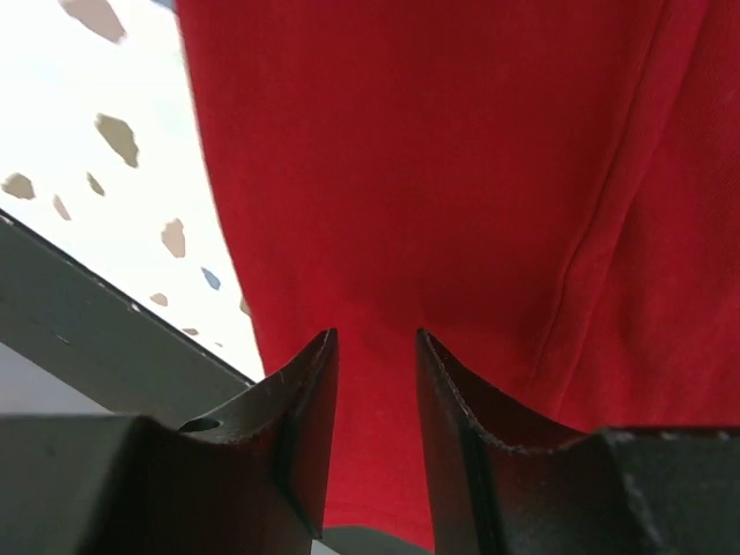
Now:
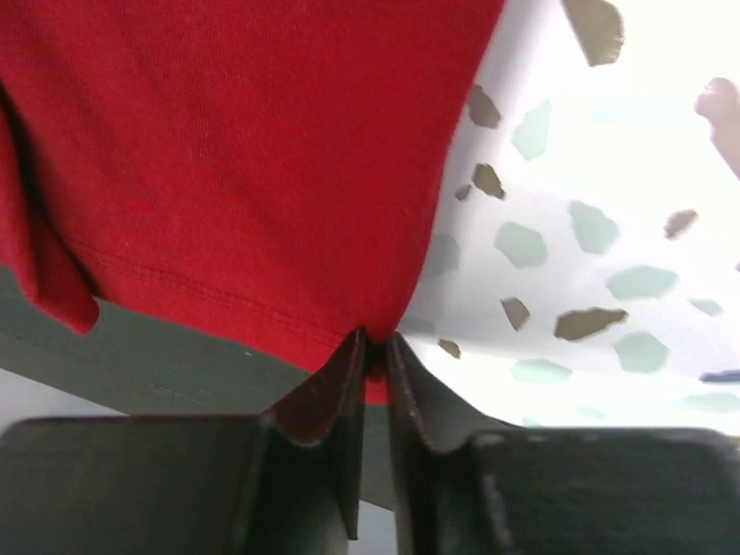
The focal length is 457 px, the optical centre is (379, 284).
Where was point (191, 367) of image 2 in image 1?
hidden
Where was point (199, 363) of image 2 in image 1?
hidden
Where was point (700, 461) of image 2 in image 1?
on the gripper
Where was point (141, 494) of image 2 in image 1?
on the gripper
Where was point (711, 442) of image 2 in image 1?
on the gripper
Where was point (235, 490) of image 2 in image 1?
on the gripper
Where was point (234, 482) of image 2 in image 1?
on the gripper
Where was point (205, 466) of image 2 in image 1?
on the gripper
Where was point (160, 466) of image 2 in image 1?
on the gripper
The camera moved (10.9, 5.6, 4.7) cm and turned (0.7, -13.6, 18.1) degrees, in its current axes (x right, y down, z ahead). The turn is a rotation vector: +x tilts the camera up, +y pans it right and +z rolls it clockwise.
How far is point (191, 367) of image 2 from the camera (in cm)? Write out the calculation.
Same point in image 1: hidden, so can't triangulate
Estimated depth ≈ 20.3 cm
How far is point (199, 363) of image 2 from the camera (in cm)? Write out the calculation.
Same point in image 1: hidden, so can't triangulate
Estimated depth ≈ 19.9 cm
